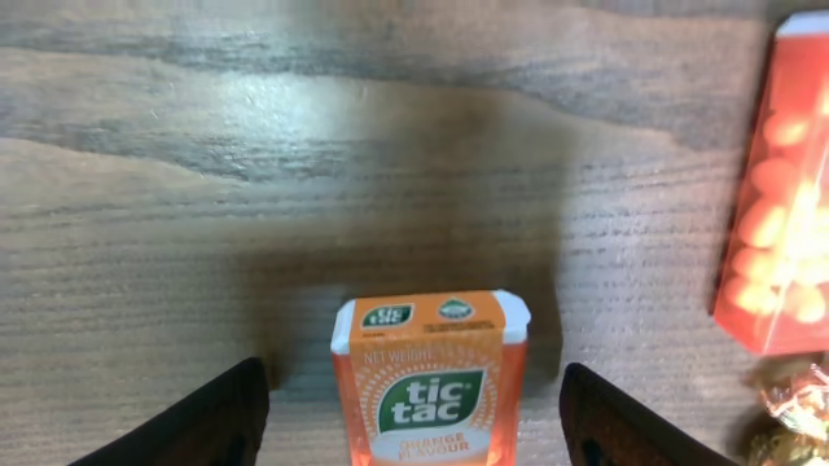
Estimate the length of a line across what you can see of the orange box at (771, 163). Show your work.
Actual size ~ 5.9 cm
Endpoints: (771, 56), (771, 354)
Apparent size = 354 - 56 = 298 px
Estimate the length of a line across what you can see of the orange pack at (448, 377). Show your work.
Actual size ~ 3.7 cm
Endpoints: (337, 377), (521, 377)
Apparent size = 521 - 337 = 184 px
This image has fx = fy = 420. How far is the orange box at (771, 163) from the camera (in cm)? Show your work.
Distance from the camera = focal length * actual size / apparent size = 420 * 5.9 / 298 = 8.3 cm
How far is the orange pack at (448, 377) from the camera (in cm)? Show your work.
Distance from the camera = focal length * actual size / apparent size = 420 * 3.7 / 184 = 8.4 cm
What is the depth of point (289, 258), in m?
0.087
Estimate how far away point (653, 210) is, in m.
0.086
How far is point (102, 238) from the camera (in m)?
0.085
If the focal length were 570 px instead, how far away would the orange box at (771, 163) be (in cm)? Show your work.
Distance from the camera = focal length * actual size / apparent size = 570 * 5.9 / 298 = 11.3 cm
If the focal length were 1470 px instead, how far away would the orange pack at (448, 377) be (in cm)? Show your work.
Distance from the camera = focal length * actual size / apparent size = 1470 * 3.7 / 184 = 29.6 cm
